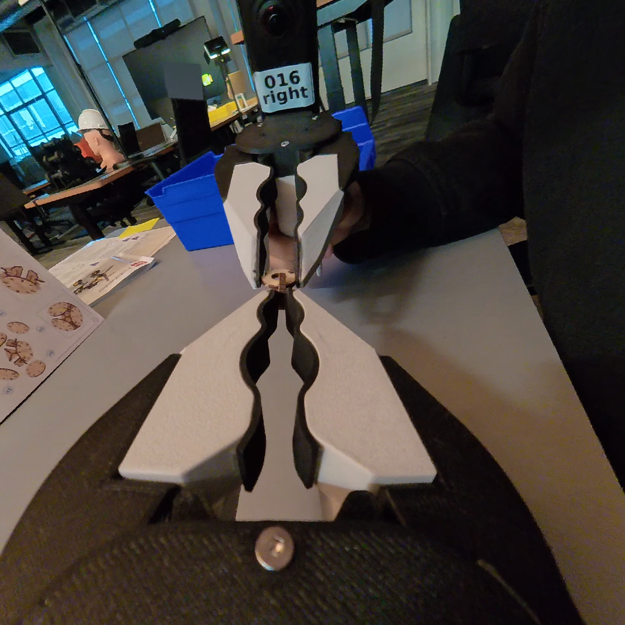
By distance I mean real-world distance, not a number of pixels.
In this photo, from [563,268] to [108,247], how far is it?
28.96 inches

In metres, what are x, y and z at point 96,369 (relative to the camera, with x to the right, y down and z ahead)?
(-0.220, 0.058, 0.310)

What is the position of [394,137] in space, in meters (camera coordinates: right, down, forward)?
(0.841, -1.854, 3.677)

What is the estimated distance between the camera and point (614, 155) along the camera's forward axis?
0.172m

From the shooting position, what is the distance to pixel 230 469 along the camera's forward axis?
0.066 metres

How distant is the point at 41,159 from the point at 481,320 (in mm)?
2863

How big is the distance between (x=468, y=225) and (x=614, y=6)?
6.68 inches

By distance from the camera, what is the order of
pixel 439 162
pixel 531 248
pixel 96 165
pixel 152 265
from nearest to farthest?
pixel 531 248 < pixel 439 162 < pixel 152 265 < pixel 96 165

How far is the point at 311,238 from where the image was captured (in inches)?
6.53

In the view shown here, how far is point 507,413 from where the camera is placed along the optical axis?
0.613ft

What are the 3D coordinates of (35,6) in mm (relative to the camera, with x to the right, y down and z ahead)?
(-4141, -4543, 4649)

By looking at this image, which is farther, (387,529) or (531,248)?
(531,248)

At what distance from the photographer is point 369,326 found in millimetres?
269

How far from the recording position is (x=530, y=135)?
0.230m

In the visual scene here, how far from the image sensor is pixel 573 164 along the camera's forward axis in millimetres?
196

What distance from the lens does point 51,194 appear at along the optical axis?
209.0cm

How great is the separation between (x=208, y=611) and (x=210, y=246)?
498 mm

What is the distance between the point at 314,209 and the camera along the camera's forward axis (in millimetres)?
175

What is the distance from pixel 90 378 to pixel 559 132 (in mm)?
404

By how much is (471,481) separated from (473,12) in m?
2.449

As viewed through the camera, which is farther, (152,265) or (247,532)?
(152,265)

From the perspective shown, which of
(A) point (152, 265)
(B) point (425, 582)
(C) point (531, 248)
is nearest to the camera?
(B) point (425, 582)

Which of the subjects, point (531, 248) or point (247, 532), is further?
point (531, 248)
